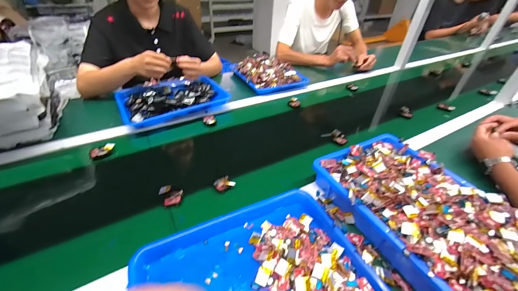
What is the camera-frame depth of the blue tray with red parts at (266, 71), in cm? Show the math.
Edges: (232, 67), (308, 82)
Physical size across the line of sight ≈ 33.3 cm
Size in the image = √((308 − 232)² + (82 − 67)²) = 77 px
Focal length ≈ 220 px
Distance from the camera = focal length × physical size ÷ size in the image = 220 × 33.3 ÷ 77 = 95.1 cm
